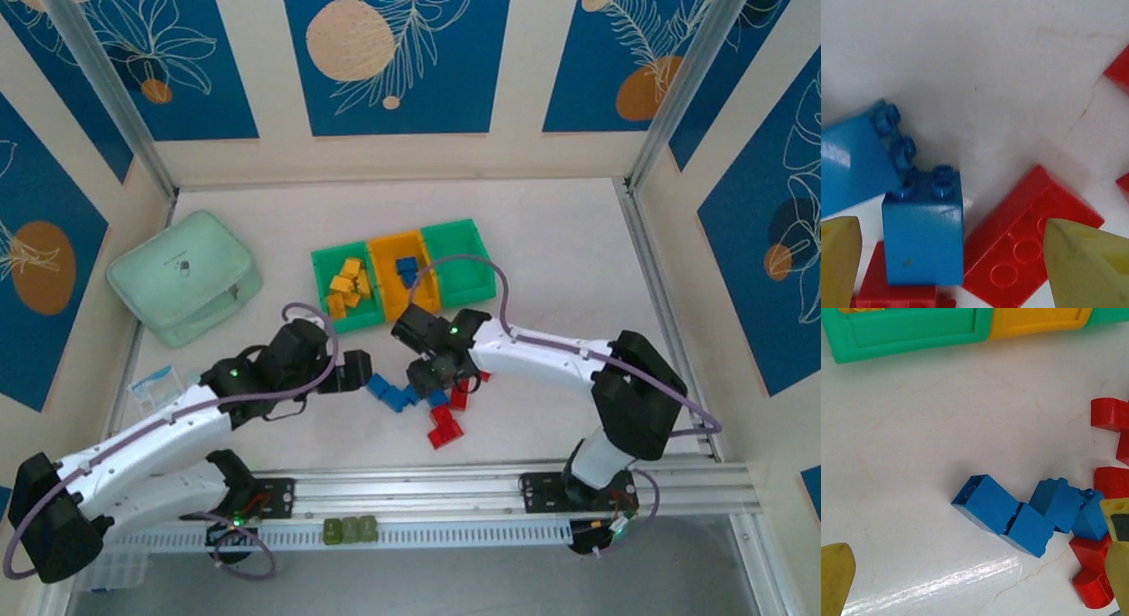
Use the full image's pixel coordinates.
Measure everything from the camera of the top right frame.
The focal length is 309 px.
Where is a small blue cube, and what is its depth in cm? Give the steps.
Position in the image: (924, 240)
Edge pixels: (921, 171), (924, 285)
Apparent span = sqrt((924 - 921)**2 + (285 - 171)**2) = 114 px
Actual span ~ 4.8 cm
Distance from the camera = focal length * actual span / apparent span = 309 * 4.8 / 114 = 13.0 cm
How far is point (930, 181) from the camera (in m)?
0.133
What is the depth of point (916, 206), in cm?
11.9
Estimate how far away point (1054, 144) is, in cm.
14.6
